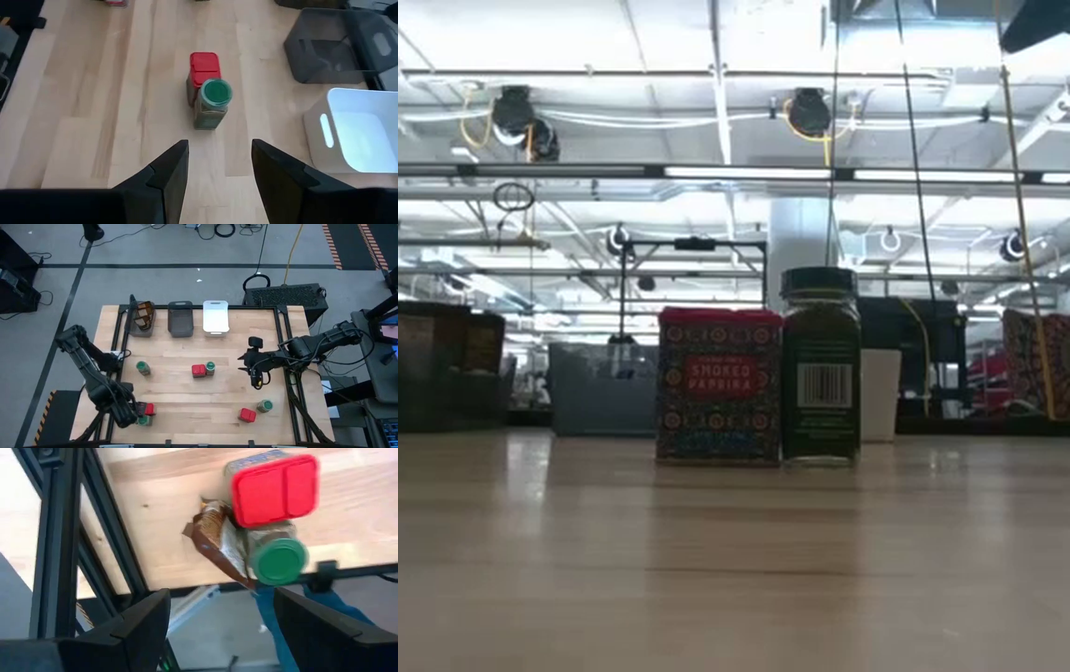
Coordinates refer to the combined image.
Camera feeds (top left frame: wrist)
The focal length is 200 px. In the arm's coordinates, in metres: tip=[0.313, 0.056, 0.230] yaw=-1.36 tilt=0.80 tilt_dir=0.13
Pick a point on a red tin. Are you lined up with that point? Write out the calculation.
Red tin: at (204, 65)
Going straight down, the gripper lands at: (193, 185)
Error right in the picture ≈ 0.008 m
Error up in the picture ≈ 0.173 m
Picture right, in the arm's axes = (cos(yaw), sin(yaw)) = (cos(-1.36), sin(-1.36)) = (0.209, -0.978)
Picture up, in the arm's axes = (-sin(yaw), cos(yaw)) = (0.978, 0.209)
Move = error right × picture right + error up × picture up = 0.008 × (0.209, -0.978) + 0.173 × (0.978, 0.209) = (0.171, 0.028) m
New position = tip + move = (0.313, 0.056) + (0.171, 0.028) = (0.484, 0.084) m
Distance to move = √(0.171² + 0.028²) = 0.173 m
Lined up (within 0.02 m)? 0.173 ≥ 0.02, so no
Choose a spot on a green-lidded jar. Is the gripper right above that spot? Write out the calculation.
Green-lidded jar: at (214, 99)
Going straight down, the gripper lands at: (193, 185)
Error right in the picture ≈ 0.021 m
Error up in the picture ≈ 0.101 m
Picture right, in the arm's axes = (cos(yaw), sin(yaw)) = (cos(-1.36), sin(-1.36)) = (0.209, -0.978)
Picture up, in the arm's axes = (-sin(yaw), cos(yaw)) = (0.978, 0.209)
Move = error right × picture right + error up × picture up = 0.021 × (0.209, -0.978) + 0.101 × (0.978, 0.209) = (0.103, 0.001) m
New position = tip + move = (0.313, 0.056) + (0.103, 0.001) = (0.416, 0.057) m
Distance to move = √(0.103² + 0.001²) = 0.103 m
Lined up (within 0.02 m)? 0.103 ≥ 0.02, so no
